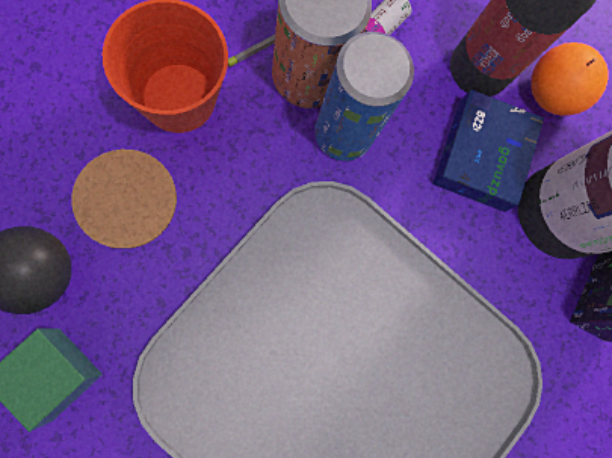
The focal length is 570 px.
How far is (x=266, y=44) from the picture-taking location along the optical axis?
0.510 metres

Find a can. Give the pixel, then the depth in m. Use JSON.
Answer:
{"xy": [316, 27], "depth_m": 0.392}

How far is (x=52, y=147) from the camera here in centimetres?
48.1

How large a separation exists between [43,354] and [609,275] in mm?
454

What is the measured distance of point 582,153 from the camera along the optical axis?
16.85 inches

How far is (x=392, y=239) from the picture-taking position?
1.620 feet

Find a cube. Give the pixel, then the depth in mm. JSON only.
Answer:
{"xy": [41, 377], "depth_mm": 401}

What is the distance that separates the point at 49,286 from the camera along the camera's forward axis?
0.412 metres

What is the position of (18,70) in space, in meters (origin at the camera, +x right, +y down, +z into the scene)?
(-0.246, -0.136, 0.490)

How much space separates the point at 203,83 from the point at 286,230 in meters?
0.149

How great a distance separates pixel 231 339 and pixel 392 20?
0.312 meters

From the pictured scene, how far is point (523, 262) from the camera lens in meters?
0.505

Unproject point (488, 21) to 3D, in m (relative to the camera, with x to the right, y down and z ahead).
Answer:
(0.143, -0.162, 0.447)

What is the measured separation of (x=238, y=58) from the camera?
1.655ft

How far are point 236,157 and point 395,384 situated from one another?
0.237 meters

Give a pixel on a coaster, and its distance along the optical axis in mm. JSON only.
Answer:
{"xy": [124, 198], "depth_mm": 476}

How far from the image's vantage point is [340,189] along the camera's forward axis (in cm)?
49.4

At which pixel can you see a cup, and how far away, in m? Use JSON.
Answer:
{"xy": [166, 62], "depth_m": 0.495}
